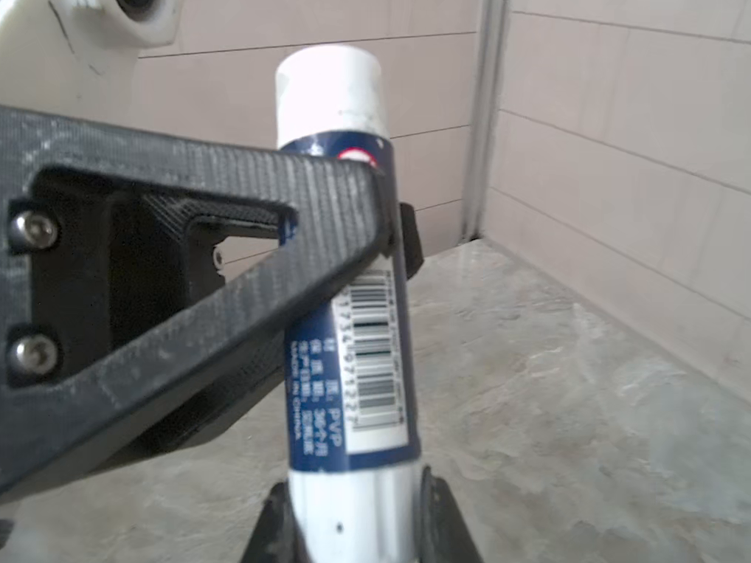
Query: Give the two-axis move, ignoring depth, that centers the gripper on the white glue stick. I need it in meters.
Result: 0.001 meters left; 0.016 meters up
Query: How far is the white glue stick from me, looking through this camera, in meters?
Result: 0.081 meters
